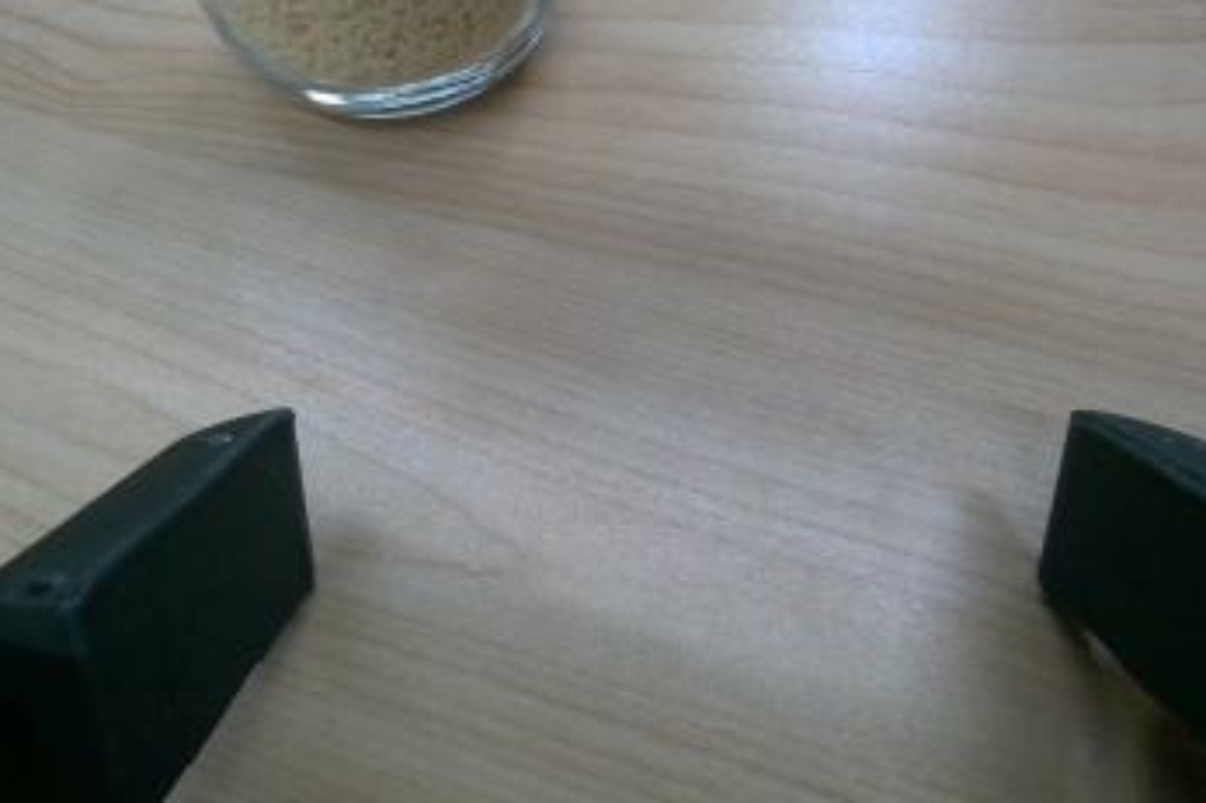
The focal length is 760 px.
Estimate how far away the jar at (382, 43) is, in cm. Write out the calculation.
Actual span ≈ 4.7 cm
Edge pixels: (227, 43), (533, 43)
Span in pixels = 533 - 227 = 306 px
Depth = focal length · actual span / span in pixels = 760 · 4.7 / 306 = 11.7 cm
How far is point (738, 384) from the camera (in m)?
0.108
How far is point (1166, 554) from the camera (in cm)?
6.9
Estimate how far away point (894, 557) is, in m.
0.097
